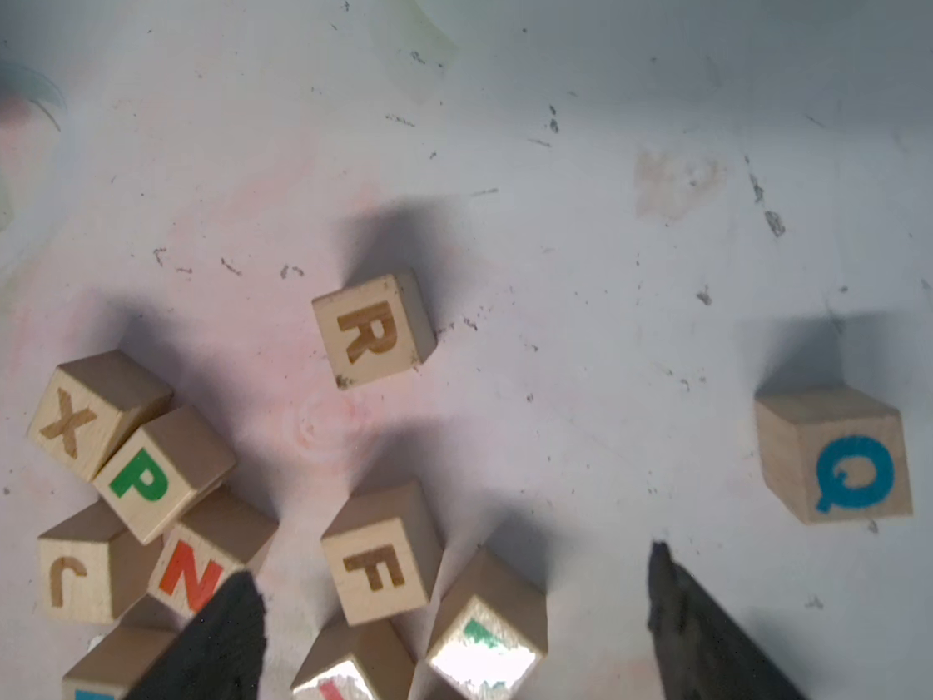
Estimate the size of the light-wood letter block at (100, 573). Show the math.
Actual span ≈ 4.2 cm
Opposite edges: (41, 534), (137, 599)
Span in the image = √((137 - 41)² + (599 - 534)²) = 116 px
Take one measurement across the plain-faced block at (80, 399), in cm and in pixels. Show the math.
Actual span ≈ 3.3 cm
Opposite edges: (52, 379), (130, 435)
Span in the image = √((130 - 52)² + (435 - 379)²) = 96 px
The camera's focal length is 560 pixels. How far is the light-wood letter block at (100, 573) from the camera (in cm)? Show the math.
Distance = focal length × actual span / span in the image = 560 × 4.2 / 116 = 20.3 cm
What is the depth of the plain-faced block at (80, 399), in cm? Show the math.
Distance = focal length × actual span / span in the image = 560 × 3.3 / 96 = 19.2 cm
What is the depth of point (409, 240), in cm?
21.1
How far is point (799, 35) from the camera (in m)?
0.188
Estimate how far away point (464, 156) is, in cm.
20.6
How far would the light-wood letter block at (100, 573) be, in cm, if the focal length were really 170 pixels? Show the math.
Distance = focal length × actual span / span in the image = 170 × 4.2 / 116 = 6.2 cm
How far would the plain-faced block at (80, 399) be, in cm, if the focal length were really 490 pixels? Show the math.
Distance = focal length × actual span / span in the image = 490 × 3.3 / 96 = 16.8 cm
